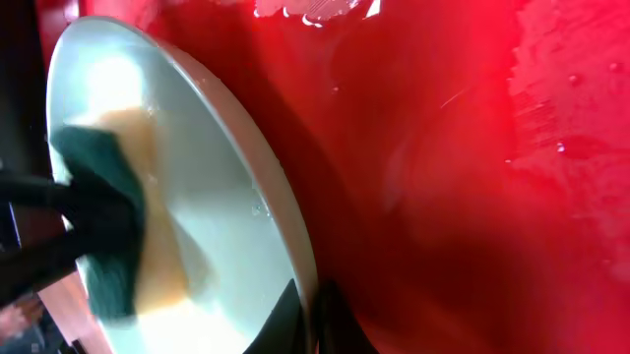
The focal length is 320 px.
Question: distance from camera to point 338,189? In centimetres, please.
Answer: 8.6 centimetres

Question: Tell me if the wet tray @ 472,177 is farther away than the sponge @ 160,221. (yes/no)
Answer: no

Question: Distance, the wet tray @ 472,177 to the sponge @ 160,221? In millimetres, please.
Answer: 121 millimetres

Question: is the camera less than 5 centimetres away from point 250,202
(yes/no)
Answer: no

